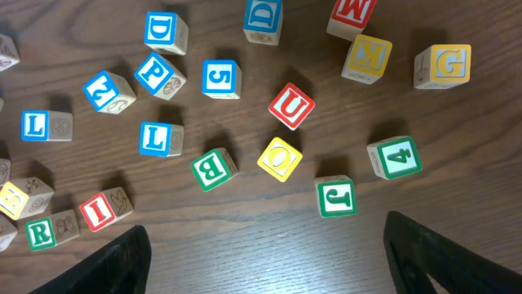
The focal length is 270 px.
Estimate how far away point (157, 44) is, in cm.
24.4
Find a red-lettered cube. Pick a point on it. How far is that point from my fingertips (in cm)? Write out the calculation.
Where the fingertips would meet: pixel (257, 243), depth: about 9.5 cm
Red-lettered cube: pixel (292, 105), depth: about 23.0 cm
Ahead = object depth - fingertip depth = 23.0 - 9.5 = 13.5 cm
Right of the fingertips: about 3.0 cm
Down from the fingertips: about -6.9 cm
Straight-line distance = sqrt(ahead^2 + right^2 + down^2) = sqrt(13.5^2 + 3.0^2 + (-6.9)^2) = 15.5 cm
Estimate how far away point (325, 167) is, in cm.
25.6
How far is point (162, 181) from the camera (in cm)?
27.6
